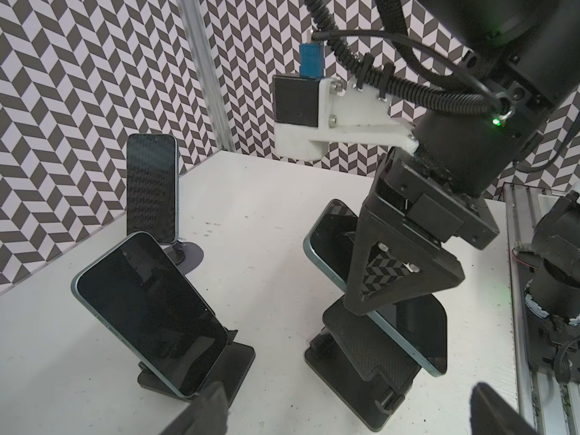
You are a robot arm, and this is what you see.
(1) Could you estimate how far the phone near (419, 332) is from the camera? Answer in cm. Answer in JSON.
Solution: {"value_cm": 21.6}
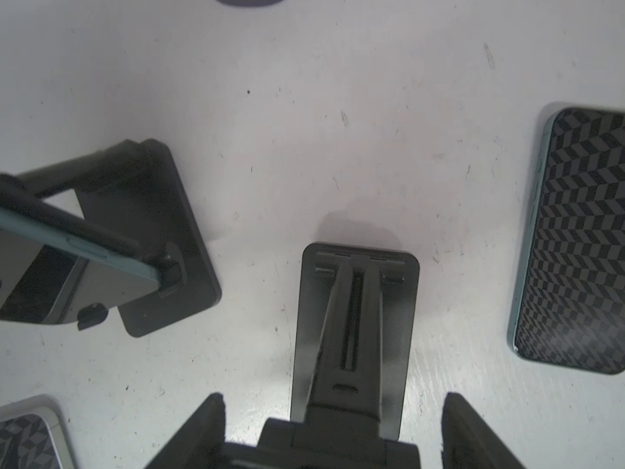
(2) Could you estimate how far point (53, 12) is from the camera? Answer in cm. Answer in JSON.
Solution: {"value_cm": 23.1}
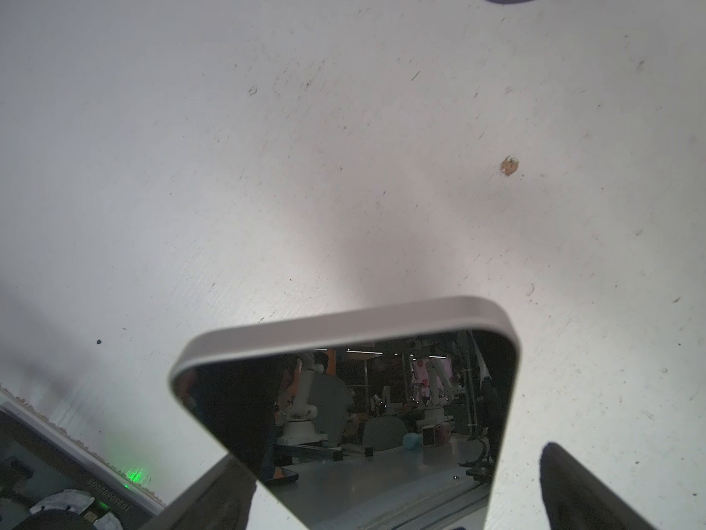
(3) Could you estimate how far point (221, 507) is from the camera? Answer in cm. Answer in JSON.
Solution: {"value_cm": 7.4}
